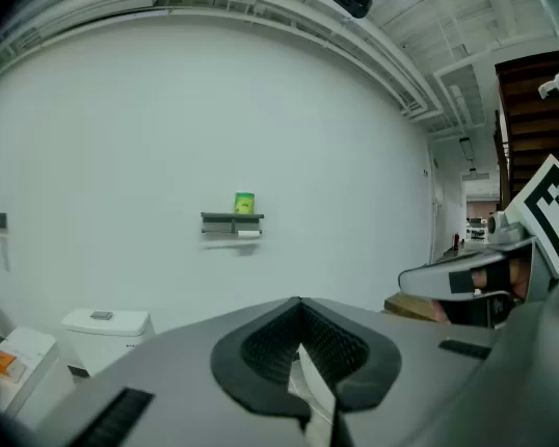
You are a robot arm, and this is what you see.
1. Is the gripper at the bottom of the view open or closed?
It looks closed
2. How far into the scene is point 205,315, counting from the camera?
around 765mm
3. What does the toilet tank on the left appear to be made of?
White ceramic
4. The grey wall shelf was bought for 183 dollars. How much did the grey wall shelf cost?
The grey wall shelf cost 183 dollars.
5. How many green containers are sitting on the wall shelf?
Just one
